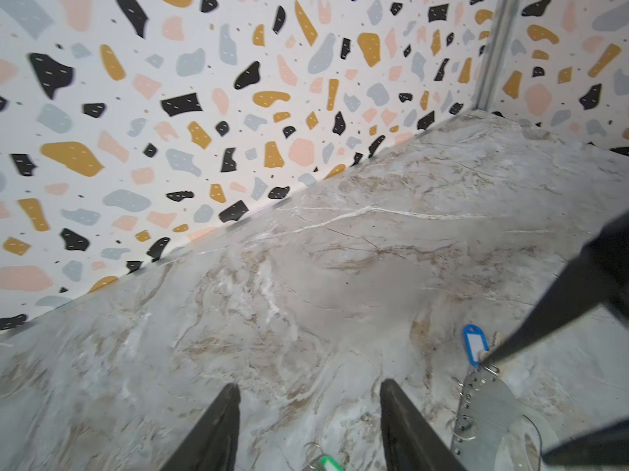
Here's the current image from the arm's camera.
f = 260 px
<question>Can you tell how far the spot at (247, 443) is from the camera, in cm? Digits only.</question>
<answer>26.0</answer>
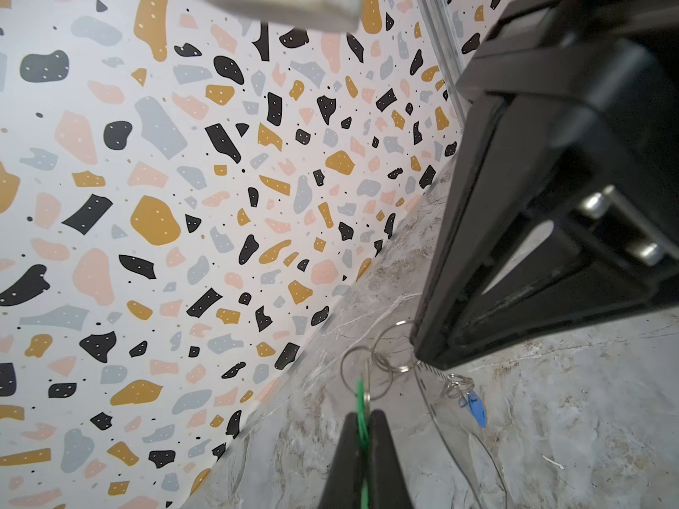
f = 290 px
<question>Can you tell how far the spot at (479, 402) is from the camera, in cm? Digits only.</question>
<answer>32.4</answer>
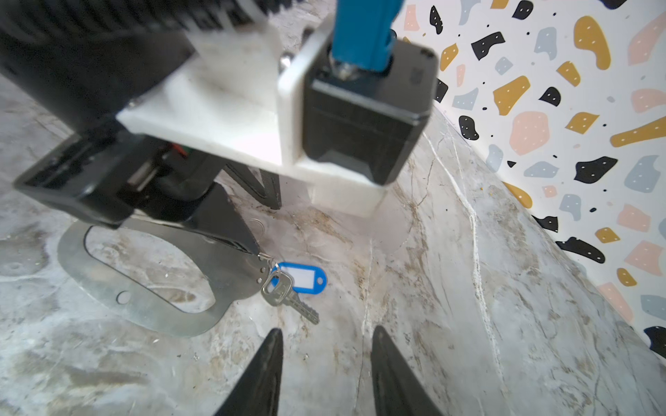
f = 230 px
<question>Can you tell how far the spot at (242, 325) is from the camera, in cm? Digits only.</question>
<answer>17.4</answer>
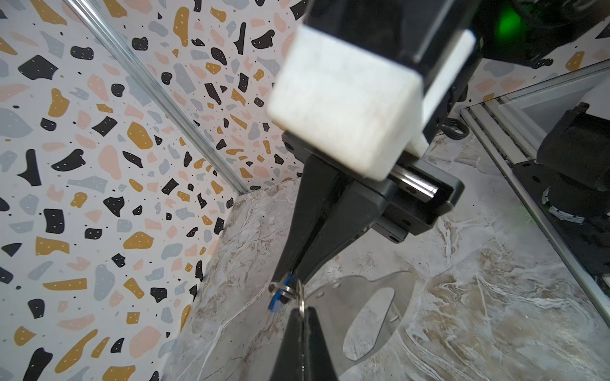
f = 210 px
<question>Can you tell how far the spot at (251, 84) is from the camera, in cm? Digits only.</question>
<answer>57.5</answer>
